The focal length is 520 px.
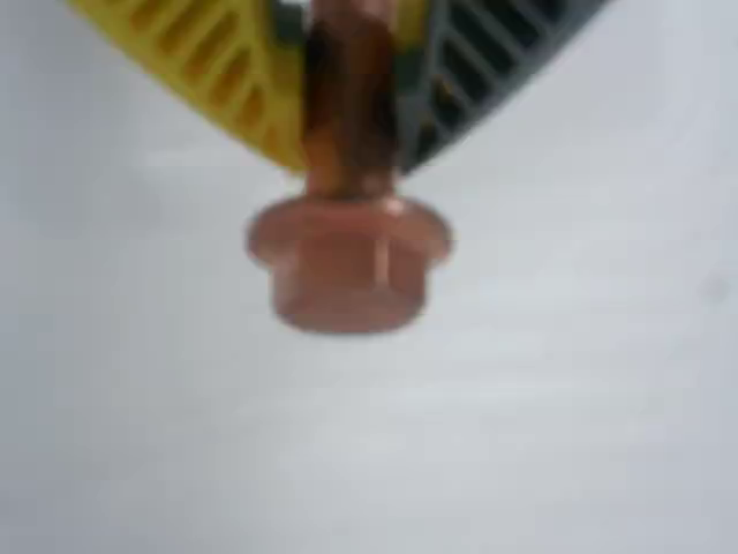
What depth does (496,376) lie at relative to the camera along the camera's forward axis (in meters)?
0.272

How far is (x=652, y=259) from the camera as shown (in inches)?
10.36

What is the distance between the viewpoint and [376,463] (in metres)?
0.281

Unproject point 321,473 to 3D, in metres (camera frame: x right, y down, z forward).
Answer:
(-0.026, 0.107, 0.285)

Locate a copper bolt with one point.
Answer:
(349, 260)

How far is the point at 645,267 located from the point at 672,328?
3.3 centimetres

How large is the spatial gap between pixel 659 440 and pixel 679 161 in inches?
5.51

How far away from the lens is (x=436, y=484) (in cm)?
27.6

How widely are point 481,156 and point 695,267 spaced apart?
0.393 feet

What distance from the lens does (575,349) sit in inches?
10.49

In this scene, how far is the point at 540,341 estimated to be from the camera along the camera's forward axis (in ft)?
0.884

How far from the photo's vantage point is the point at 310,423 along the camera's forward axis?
287mm

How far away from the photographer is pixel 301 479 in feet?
0.941

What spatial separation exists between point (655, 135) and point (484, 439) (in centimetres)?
17.8

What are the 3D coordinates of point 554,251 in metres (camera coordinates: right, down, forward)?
(0.096, -0.013, 0.270)
